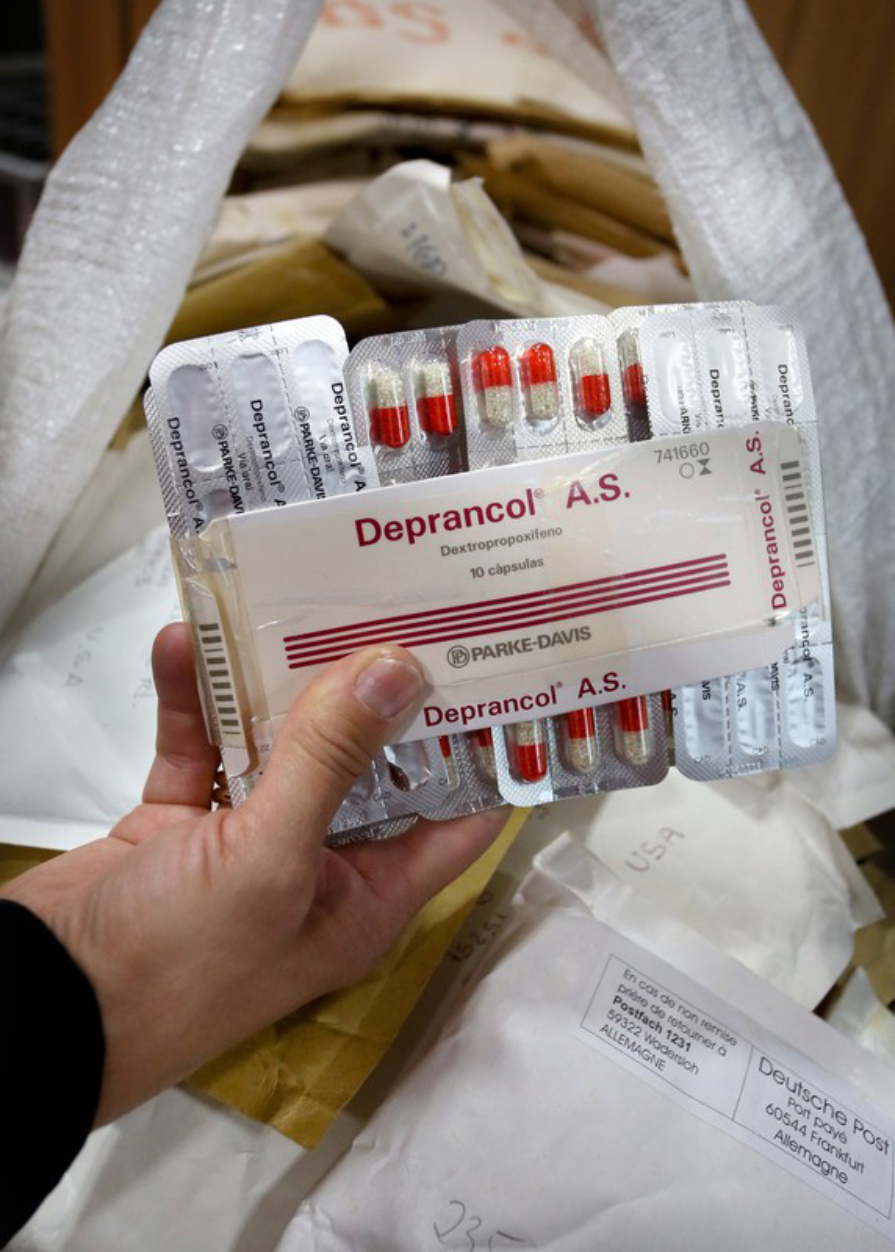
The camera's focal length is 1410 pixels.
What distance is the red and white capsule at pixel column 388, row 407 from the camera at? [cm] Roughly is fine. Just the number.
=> 33
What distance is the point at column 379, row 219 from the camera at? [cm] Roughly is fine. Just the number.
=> 46
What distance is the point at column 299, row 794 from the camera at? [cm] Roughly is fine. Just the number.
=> 31
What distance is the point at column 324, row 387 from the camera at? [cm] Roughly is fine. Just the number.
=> 33
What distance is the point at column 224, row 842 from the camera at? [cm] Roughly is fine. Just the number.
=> 31
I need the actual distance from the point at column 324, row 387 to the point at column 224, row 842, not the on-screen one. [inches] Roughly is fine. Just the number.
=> 4
